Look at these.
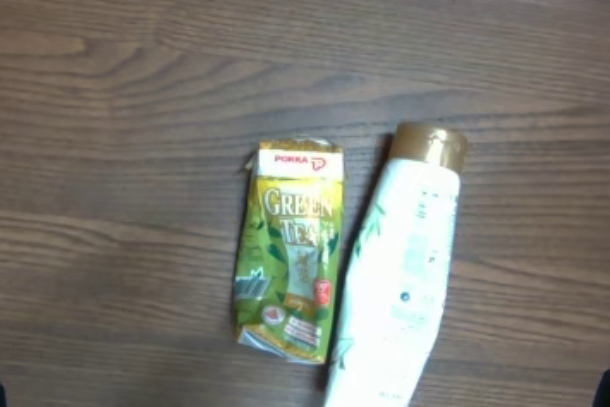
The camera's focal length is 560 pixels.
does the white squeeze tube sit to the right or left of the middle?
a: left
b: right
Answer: b
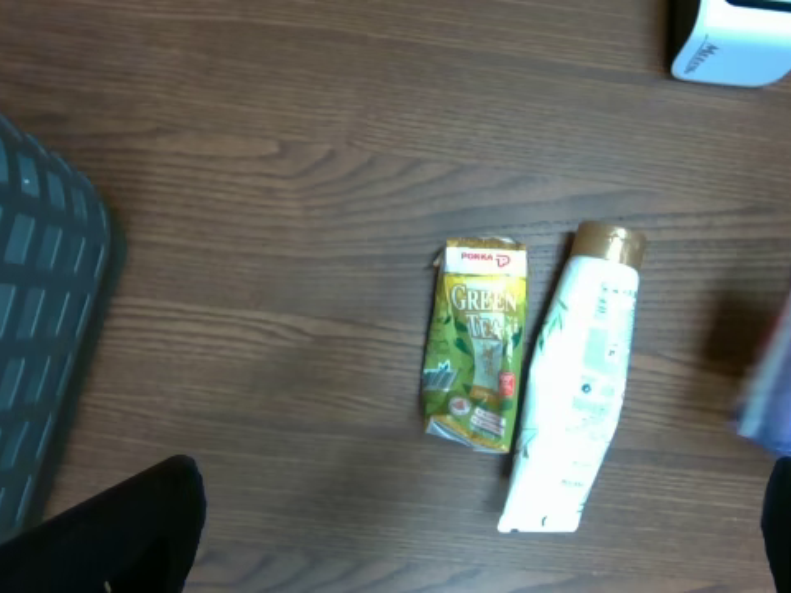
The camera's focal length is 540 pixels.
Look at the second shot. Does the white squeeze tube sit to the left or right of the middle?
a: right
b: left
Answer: a
